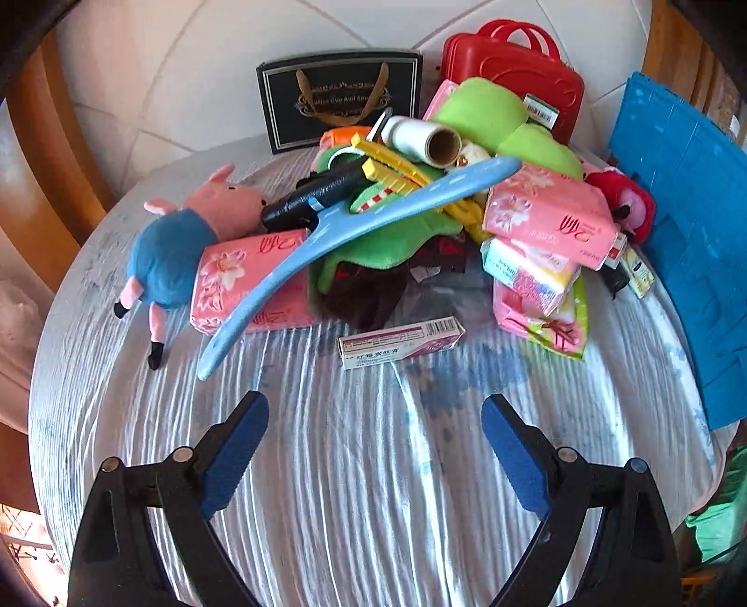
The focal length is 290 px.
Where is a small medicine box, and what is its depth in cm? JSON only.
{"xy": [401, 343], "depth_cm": 22.1}
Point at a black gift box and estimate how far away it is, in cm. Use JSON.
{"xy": [340, 97], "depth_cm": 37.5}
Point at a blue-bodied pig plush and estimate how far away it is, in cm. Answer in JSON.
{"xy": [177, 243], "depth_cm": 22.3}
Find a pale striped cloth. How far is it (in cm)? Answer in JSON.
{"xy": [373, 467], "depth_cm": 19.6}
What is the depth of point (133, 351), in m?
0.238
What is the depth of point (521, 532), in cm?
15.9
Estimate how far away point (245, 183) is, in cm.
38.2
